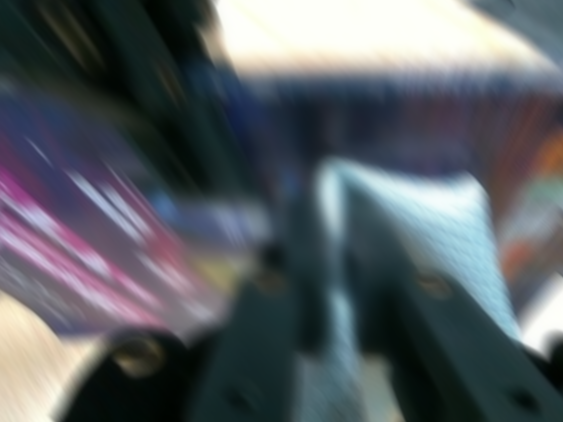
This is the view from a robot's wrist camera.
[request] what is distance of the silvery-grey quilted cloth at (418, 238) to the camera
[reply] About 96 mm.
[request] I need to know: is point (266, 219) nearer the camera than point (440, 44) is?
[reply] Yes
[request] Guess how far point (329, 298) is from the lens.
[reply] That's 84 mm.
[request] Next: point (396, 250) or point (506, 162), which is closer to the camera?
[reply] Point (396, 250).
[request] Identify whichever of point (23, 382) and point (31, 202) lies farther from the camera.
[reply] The farther one is point (23, 382).
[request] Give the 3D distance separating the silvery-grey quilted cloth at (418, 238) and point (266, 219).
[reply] Close to 50 mm.
